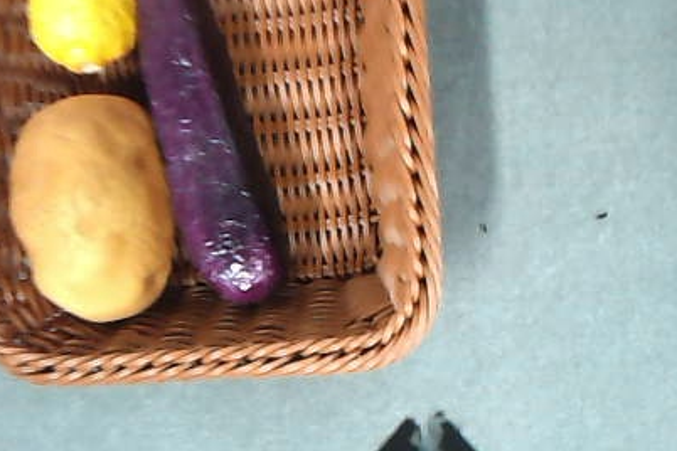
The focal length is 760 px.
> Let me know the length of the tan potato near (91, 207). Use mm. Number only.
87
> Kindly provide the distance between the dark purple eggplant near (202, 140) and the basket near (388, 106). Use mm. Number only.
77
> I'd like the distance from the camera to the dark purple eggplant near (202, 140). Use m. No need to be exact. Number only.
0.31
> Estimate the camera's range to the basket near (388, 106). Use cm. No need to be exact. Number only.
29
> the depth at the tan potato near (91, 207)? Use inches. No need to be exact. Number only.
11
